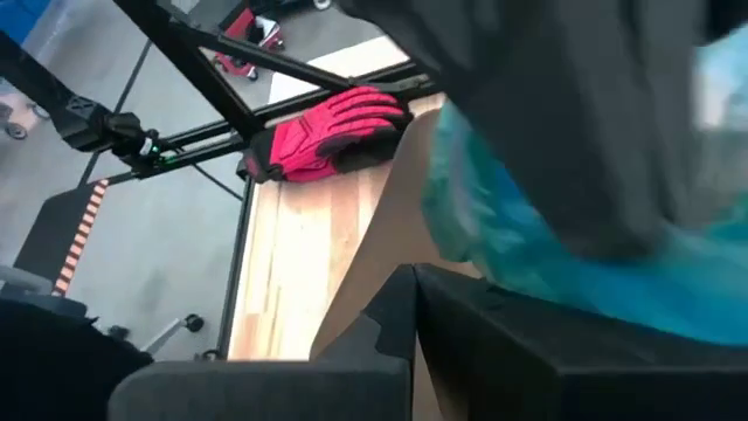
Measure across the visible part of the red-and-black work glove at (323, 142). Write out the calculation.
Physical size: about 10.8 cm
Endpoints: (311, 109), (336, 174)
Size in pixels = sqrt((336 - 311)^2 + (174 - 109)^2) = 70 px
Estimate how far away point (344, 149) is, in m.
0.538
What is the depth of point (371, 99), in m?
0.541
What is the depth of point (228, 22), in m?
2.018
